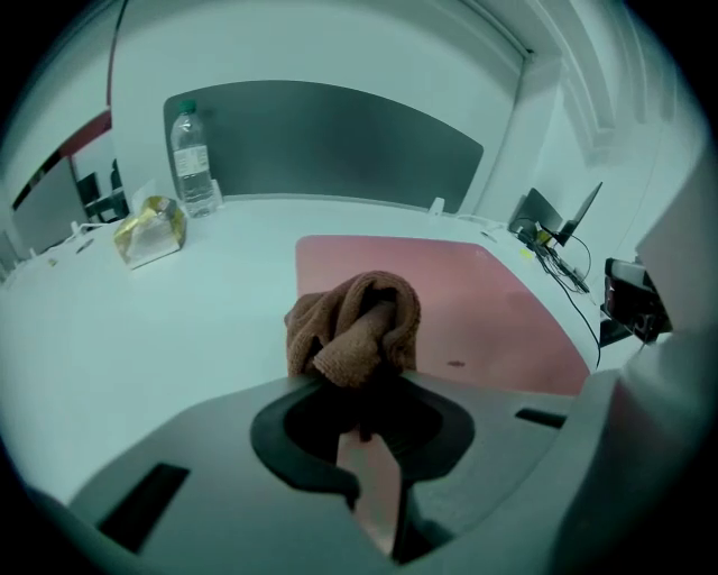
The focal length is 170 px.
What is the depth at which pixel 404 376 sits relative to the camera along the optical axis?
0.266ft

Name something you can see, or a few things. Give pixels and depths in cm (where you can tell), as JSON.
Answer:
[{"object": "water bottle", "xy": [193, 161]}, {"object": "yellowish wrapped packet", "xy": [149, 230]}, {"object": "bunched brown cloth", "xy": [353, 327], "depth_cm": 8.6}]

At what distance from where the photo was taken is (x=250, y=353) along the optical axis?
111mm

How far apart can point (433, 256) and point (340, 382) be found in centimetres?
26.0

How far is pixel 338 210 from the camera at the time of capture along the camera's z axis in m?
0.341

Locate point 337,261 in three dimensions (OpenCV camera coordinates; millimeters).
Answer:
(-28, -32, 210)

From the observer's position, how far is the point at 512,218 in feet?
2.087

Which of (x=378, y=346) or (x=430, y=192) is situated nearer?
(x=378, y=346)

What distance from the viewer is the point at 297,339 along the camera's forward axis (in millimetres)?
86

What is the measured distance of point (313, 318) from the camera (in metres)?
0.090

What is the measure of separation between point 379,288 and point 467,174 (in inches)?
21.65

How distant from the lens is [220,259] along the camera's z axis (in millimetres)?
174

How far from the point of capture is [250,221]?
252 mm

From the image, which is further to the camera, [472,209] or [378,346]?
[472,209]

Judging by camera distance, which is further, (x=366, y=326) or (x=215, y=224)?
(x=215, y=224)

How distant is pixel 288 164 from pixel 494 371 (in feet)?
1.519

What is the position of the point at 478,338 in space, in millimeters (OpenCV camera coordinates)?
(130, 57, 159)

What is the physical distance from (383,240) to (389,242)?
0.012 m
